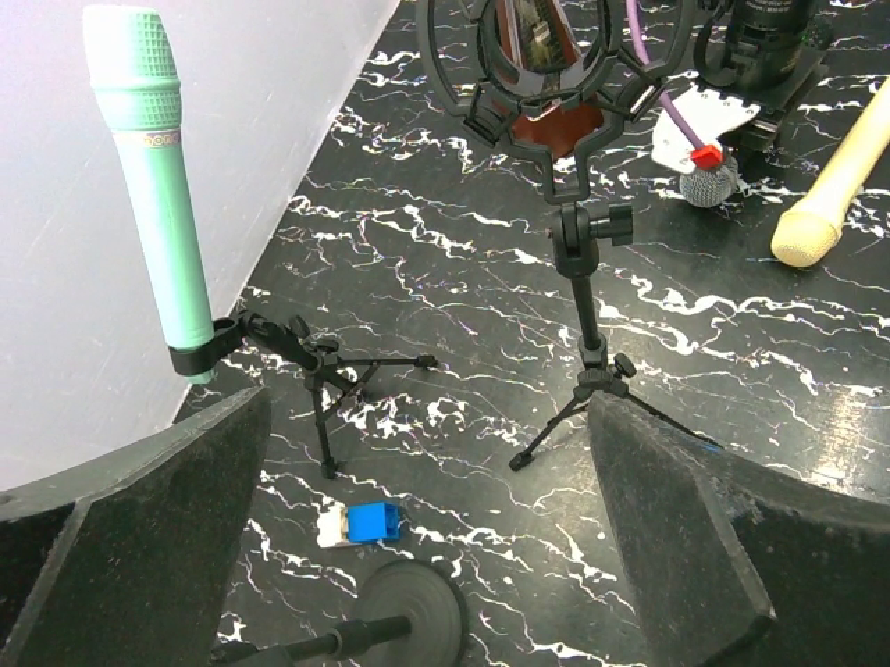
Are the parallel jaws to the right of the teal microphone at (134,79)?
yes

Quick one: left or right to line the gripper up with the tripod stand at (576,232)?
right

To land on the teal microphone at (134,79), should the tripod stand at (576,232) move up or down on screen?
up

